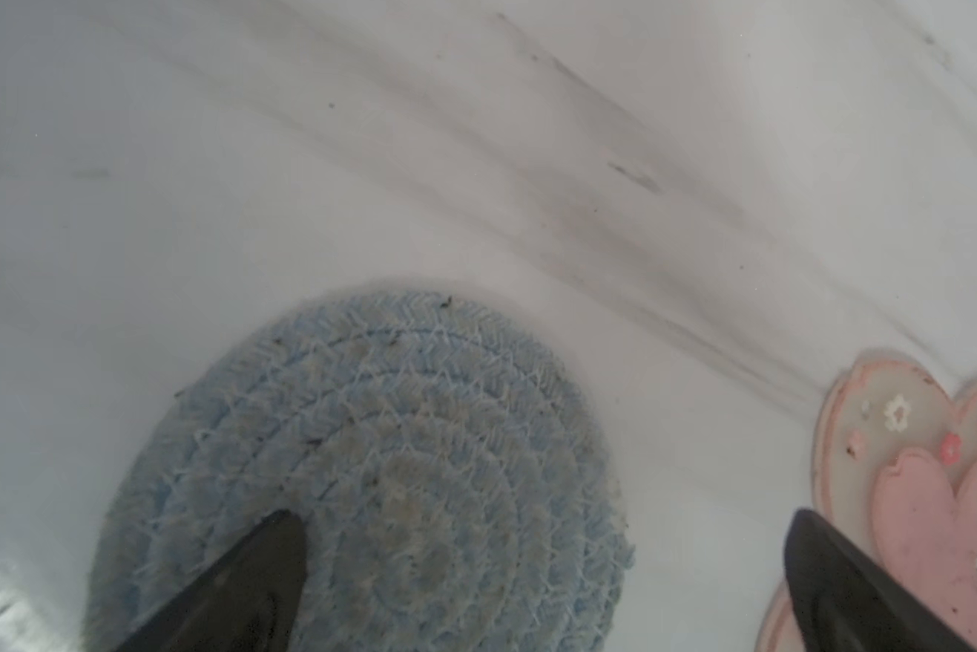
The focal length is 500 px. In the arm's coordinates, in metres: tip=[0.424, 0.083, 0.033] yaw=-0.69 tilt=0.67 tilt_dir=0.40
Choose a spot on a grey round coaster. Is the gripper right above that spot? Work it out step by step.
Grey round coaster: pixel (395, 503)
Where the gripper would land: (509, 511)
Error right in the picture ≈ -0.025 m
Error up in the picture ≈ 0.005 m
Picture right, in the arm's axes = (cos(yaw), sin(yaw)) = (cos(-0.69), sin(-0.69)) = (0.771, -0.637)
Picture up, in the arm's axes = (-sin(yaw), cos(yaw)) = (0.637, 0.771)
Move = error right · picture right + error up · picture up = -0.025 · (0.771, -0.637) + 0.005 · (0.637, 0.771) = (-0.016, 0.020) m
Goal = tip + move = (0.424, 0.083) + (-0.016, 0.020) = (0.408, 0.103) m
Length of the move = √((-0.016)² + 0.020²) = 0.026 m
Lined up (within 0.02 m)? 0.026 ≥ 0.02, so no
